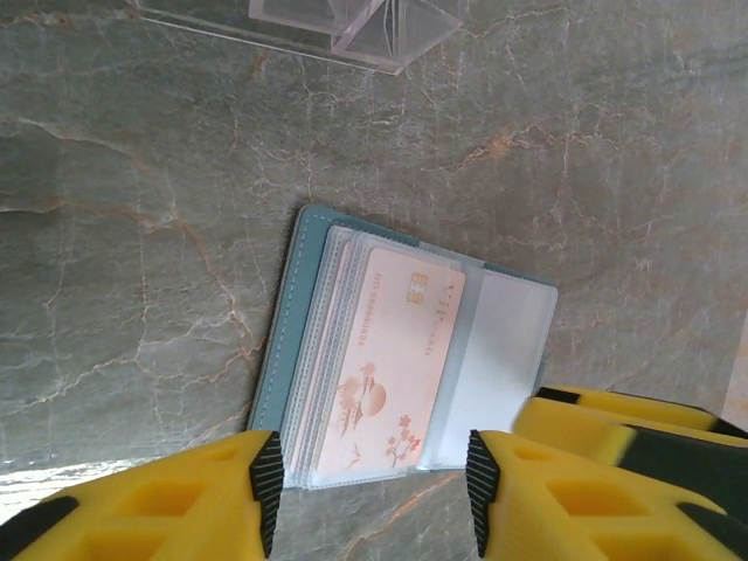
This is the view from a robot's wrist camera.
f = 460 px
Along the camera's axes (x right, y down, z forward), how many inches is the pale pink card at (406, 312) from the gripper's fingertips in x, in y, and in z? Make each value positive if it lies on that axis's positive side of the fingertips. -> (0.5, -0.9, 3.4)
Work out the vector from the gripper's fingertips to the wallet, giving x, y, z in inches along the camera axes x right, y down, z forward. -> (0.5, -0.4, 3.5)
